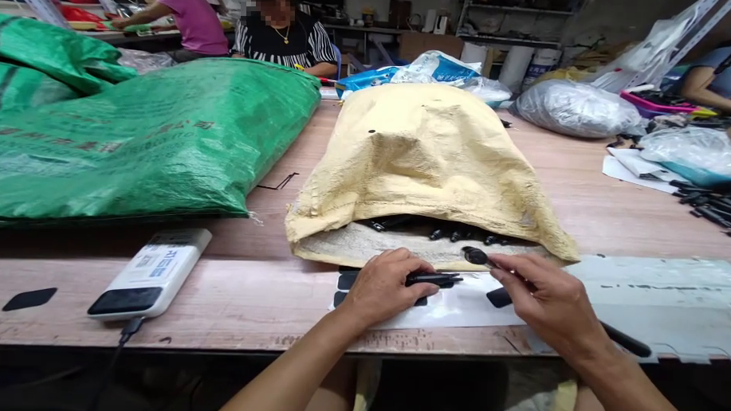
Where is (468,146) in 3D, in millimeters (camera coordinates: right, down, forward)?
(204, -154, 452)

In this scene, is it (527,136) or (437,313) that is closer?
(437,313)

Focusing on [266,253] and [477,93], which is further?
[477,93]

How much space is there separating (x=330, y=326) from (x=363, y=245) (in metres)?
0.16

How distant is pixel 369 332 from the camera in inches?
12.79

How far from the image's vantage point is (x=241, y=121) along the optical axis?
478 mm

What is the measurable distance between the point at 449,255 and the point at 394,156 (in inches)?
9.38

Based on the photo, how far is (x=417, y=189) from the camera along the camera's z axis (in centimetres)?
42.3

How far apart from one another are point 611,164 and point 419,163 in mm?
672

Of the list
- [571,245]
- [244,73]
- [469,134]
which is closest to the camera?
[571,245]

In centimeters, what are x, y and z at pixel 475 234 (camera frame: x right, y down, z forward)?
(19.5, 6.8, 42.9)

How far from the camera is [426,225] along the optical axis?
1.464ft

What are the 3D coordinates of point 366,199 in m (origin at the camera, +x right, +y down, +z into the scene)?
(0.004, -0.017, 0.454)

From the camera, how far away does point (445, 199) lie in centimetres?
40.6

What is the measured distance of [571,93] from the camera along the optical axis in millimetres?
692

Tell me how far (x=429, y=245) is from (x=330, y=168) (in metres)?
0.23

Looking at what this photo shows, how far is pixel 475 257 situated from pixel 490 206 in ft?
0.61

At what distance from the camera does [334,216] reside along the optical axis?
400 millimetres

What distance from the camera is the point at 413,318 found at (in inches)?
13.24

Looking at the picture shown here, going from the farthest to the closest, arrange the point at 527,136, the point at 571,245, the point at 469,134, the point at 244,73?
the point at 527,136 > the point at 244,73 > the point at 469,134 > the point at 571,245

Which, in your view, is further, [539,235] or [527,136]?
[527,136]

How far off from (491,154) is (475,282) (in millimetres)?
289

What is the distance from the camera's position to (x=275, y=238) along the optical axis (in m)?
0.44
